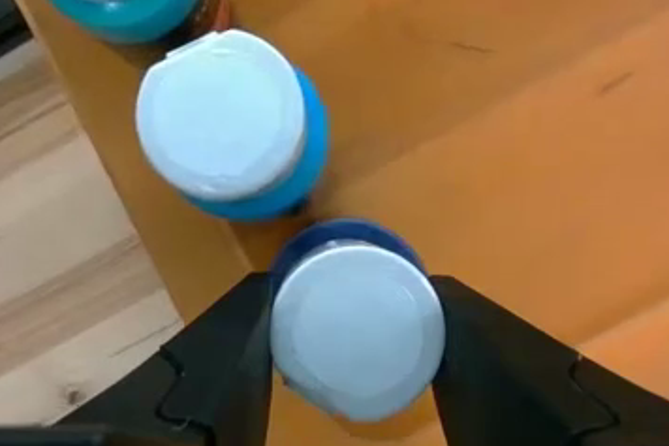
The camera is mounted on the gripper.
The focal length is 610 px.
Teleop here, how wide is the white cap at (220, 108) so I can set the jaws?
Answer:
roughly 25 mm
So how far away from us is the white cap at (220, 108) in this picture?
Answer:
roughly 90 mm
